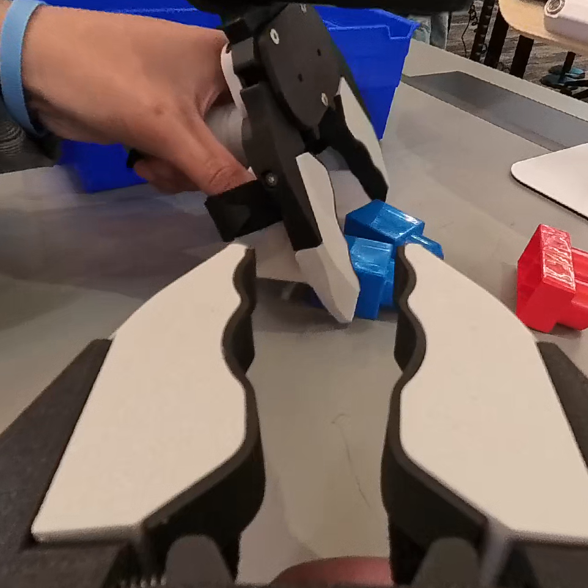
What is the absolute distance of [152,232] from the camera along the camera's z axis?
12.81 inches

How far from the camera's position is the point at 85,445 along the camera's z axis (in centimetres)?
7.5

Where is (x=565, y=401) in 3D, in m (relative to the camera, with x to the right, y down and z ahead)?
(0.044, 0.017, 0.078)

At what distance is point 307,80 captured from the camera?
0.22 metres

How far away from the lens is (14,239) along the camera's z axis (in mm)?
313

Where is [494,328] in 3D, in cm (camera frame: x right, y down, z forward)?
(3.9, 0.6, 9.4)

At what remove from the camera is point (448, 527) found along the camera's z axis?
67 millimetres

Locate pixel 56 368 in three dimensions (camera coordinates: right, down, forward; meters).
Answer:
(-0.109, 0.034, 0.237)

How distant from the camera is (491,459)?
0.227ft

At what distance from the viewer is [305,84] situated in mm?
218

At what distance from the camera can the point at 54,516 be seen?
6.6cm

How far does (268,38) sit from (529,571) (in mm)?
197

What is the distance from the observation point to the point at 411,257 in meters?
0.12
